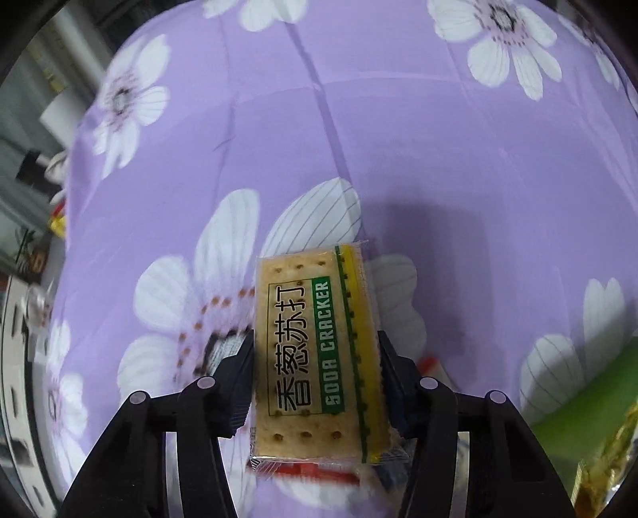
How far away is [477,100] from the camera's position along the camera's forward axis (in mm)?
172

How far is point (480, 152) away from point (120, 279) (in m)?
0.346

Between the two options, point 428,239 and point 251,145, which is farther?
point 251,145

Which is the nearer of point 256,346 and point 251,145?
point 256,346

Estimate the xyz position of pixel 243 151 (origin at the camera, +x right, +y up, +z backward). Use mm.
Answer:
(-68, 112, -201)

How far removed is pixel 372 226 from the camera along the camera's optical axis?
0.153 meters

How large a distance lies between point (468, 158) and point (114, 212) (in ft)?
1.256

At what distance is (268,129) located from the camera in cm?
20.3

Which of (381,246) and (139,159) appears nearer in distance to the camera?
(381,246)

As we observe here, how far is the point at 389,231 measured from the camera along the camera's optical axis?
0.490 feet

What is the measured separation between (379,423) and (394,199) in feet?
0.447

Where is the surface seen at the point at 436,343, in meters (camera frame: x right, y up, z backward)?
(0.066, -0.039, -0.121)

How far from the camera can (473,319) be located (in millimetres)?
121

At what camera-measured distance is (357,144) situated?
0.587ft

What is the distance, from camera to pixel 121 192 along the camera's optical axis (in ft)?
0.773

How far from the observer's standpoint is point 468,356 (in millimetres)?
114

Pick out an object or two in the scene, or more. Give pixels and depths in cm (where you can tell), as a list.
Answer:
- green packet (590, 383)
- purple flowered cloth (399, 140): 17.3 cm
- soda cracker packet (319, 351): 9.6 cm

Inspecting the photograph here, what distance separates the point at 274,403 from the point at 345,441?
3.1cm
